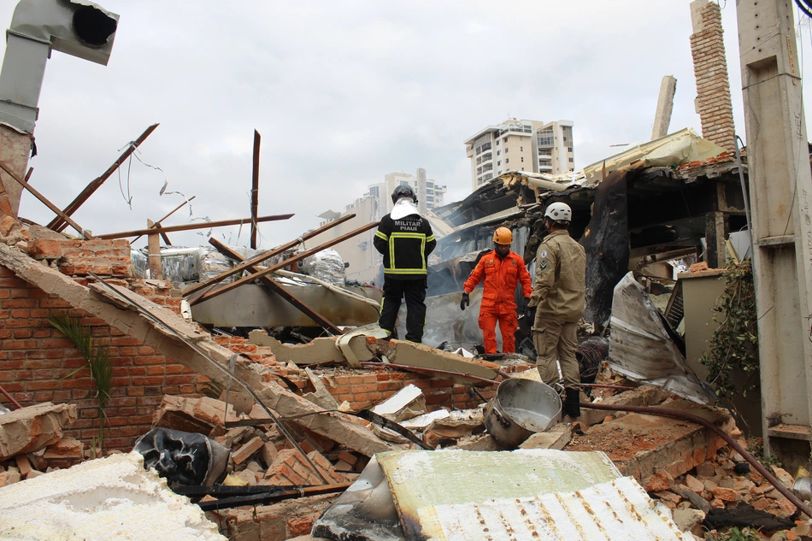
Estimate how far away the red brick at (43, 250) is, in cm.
404.3
